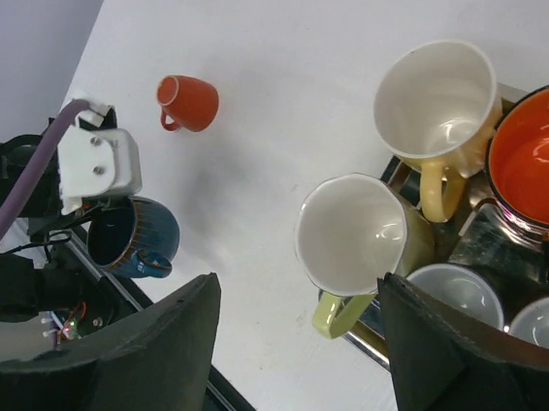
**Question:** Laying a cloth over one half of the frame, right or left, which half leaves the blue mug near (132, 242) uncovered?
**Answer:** Right.

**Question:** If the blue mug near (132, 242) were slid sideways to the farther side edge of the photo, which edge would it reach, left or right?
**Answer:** Right.

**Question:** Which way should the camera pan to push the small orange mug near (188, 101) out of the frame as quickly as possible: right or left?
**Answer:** Right.

